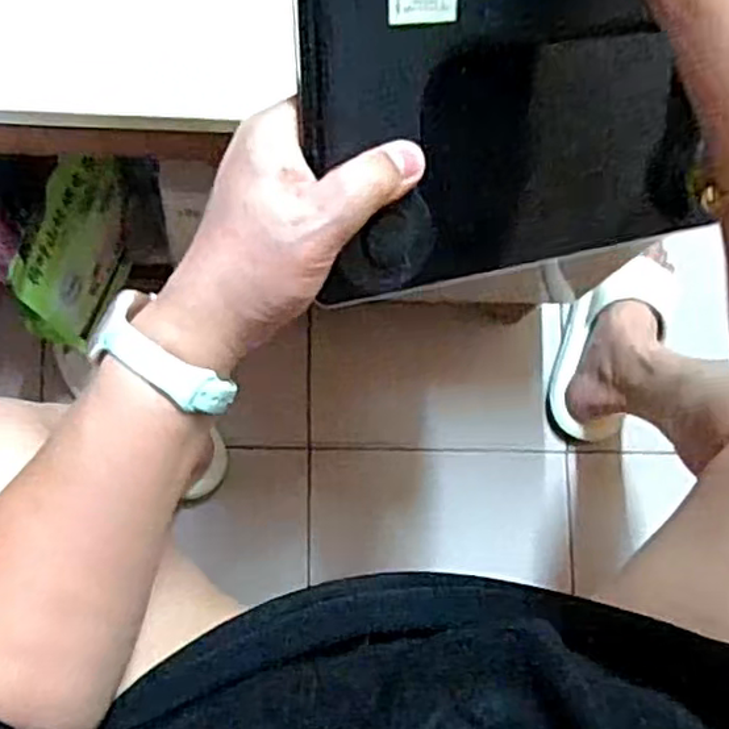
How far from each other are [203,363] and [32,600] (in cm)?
12.2

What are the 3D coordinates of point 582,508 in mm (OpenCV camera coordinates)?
(253, 177, 980)

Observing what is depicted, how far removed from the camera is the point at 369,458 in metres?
0.919

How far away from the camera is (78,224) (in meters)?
0.696

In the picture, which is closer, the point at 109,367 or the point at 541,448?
the point at 109,367

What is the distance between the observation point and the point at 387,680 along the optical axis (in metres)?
0.332

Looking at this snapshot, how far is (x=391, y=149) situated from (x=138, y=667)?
28.3cm

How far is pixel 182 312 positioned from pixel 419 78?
5.30 inches

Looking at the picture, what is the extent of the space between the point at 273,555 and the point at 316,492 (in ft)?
0.284

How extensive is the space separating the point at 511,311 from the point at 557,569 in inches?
11.69

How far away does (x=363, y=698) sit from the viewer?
321 millimetres

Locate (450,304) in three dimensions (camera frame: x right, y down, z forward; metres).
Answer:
(0.092, -0.062, 0.941)

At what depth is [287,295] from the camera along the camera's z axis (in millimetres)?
335

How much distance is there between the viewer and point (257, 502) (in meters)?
0.869

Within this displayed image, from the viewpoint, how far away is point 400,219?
1.165 ft

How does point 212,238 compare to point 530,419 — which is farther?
point 530,419

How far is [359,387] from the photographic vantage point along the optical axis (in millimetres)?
929

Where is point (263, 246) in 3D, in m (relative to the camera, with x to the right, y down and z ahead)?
(-0.042, -0.045, 0.324)

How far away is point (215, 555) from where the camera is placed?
32.97 inches

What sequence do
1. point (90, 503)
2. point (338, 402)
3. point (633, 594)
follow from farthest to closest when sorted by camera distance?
point (338, 402) > point (633, 594) > point (90, 503)

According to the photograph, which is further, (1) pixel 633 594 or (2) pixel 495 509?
(2) pixel 495 509

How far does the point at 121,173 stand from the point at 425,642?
1.787 ft

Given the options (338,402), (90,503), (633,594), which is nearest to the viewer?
(90,503)
